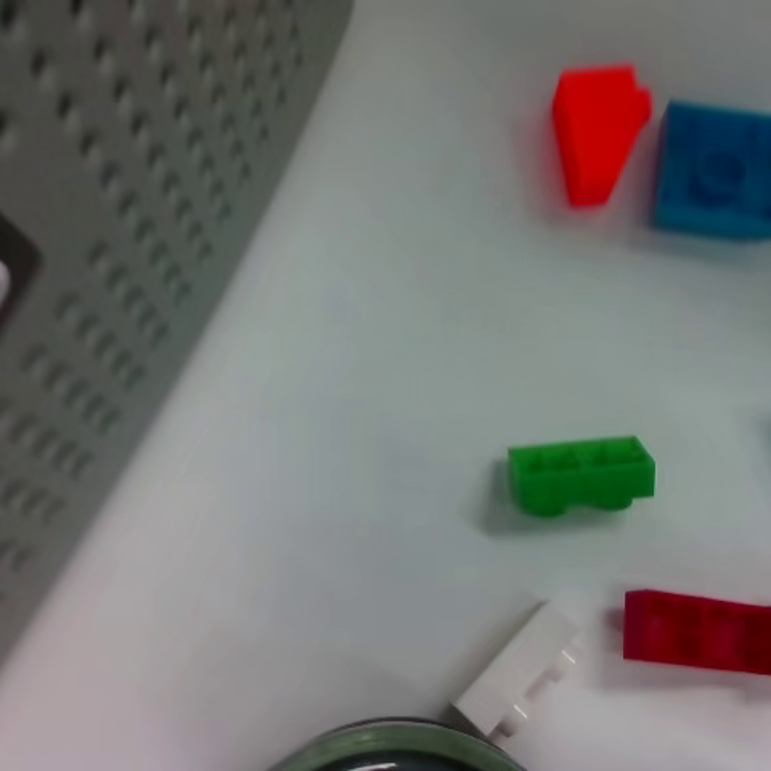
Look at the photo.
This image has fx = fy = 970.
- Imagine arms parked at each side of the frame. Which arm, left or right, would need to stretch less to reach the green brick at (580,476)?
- Right.
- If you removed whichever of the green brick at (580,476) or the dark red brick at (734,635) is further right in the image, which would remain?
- The green brick.
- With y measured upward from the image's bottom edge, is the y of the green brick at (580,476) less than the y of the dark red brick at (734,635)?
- No.
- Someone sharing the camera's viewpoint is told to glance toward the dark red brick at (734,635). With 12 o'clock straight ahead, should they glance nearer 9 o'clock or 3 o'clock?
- 3 o'clock.
